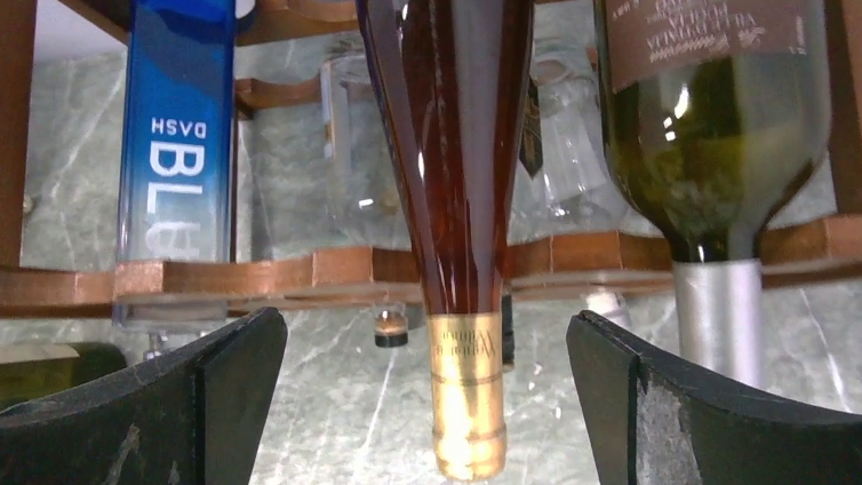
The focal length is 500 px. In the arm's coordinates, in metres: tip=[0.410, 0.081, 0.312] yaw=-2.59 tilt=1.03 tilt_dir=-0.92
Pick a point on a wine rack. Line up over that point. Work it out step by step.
Wine rack: at (854, 244)
Going straight down, the gripper lands at: (446, 322)
Offset right in the picture ≈ 0.141 m
Offset up in the picture ≈ 0.026 m
Picture right, in the arm's axes = (cos(yaw), sin(yaw)) = (cos(-2.59), sin(-2.59)) = (-0.852, -0.524)
Picture up, in the arm's axes = (-sin(yaw), cos(yaw)) = (0.524, -0.852)
Move = offset right × picture right + offset up × picture up = 0.141 × (-0.852, -0.524) + 0.026 × (0.524, -0.852) = (-0.107, -0.096) m
New position = tip + move = (0.410, 0.081) + (-0.107, -0.096) = (0.303, -0.015) m
Length of the move = √((-0.107)² + (-0.096)²) = 0.144 m
Lined up already (within 0.02 m)? 0.144 ≥ 0.02, so no
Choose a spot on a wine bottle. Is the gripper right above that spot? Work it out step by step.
Wine bottle: at (712, 69)
Going straight down, the gripper lands at: (446, 322)
Offset right in the picture ≈ 0.089 m
Offset up in the picture ≈ 0.077 m
Picture right, in the arm's axes = (cos(yaw), sin(yaw)) = (cos(-2.59), sin(-2.59)) = (-0.852, -0.524)
Picture up, in the arm's axes = (-sin(yaw), cos(yaw)) = (0.524, -0.852)
Move = offset right × picture right + offset up × picture up = 0.089 × (-0.852, -0.524) + 0.077 × (0.524, -0.852) = (-0.035, -0.112) m
New position = tip + move = (0.410, 0.081) + (-0.035, -0.112) = (0.375, -0.031) m
Length of the move = √((-0.035)² + (-0.112)²) = 0.117 m
Lined up (within 0.02 m)? 0.117 ≥ 0.02, so no
